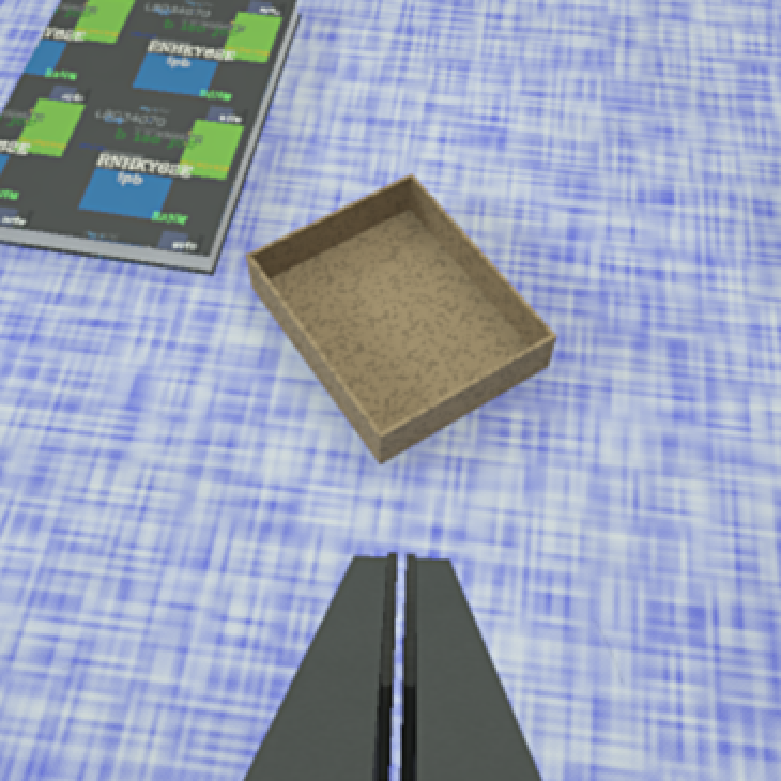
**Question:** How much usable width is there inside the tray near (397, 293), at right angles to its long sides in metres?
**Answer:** around 0.083 m

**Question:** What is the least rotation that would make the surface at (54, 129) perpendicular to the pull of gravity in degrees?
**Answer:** around 0 degrees

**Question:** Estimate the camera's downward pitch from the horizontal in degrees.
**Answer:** around 59 degrees

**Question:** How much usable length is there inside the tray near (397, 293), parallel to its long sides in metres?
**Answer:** around 0.103 m

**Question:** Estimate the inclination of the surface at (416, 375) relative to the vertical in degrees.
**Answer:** around 90 degrees

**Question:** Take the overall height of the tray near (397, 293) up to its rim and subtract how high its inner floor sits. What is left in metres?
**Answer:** around 0.022 m

